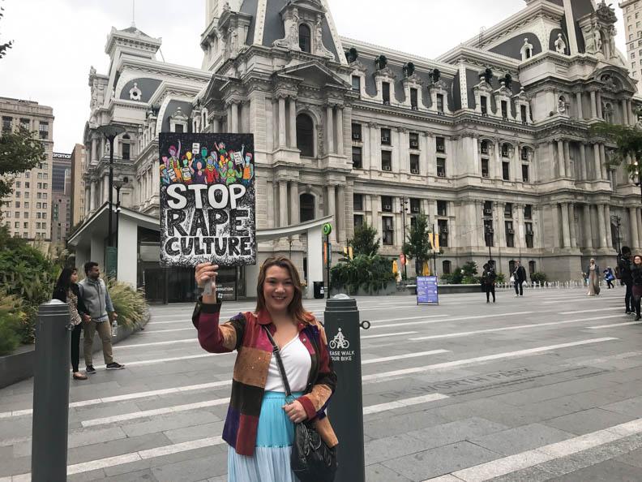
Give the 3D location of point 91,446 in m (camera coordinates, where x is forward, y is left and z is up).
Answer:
(5.42, 2.50, -2.24)

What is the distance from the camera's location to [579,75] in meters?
66.6

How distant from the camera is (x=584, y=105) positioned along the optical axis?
221 ft

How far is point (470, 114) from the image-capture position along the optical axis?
201 ft

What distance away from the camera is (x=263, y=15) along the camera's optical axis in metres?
48.2

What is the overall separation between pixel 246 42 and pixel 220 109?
7010 mm

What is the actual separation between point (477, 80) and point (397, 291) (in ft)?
129

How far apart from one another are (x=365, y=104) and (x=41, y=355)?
5515 cm

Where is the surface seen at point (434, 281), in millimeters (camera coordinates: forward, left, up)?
(25344, -5801, -2085)

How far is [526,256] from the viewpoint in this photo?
64.7 m

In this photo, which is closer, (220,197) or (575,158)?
(220,197)

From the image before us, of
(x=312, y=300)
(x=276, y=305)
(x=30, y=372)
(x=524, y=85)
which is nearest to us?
(x=276, y=305)

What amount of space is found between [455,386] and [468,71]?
6538 cm

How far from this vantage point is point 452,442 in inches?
208

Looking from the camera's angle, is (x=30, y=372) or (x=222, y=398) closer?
(x=222, y=398)

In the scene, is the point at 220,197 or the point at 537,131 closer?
the point at 220,197

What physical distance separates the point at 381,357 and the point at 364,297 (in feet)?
82.6

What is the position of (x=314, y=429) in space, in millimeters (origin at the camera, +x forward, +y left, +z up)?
(2803, 34, -1062)

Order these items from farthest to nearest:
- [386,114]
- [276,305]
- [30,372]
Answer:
1. [386,114]
2. [30,372]
3. [276,305]

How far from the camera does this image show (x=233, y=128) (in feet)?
155

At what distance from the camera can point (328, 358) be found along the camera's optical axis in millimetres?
3092

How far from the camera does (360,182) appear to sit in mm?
55438

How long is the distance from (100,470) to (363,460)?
2.71 meters
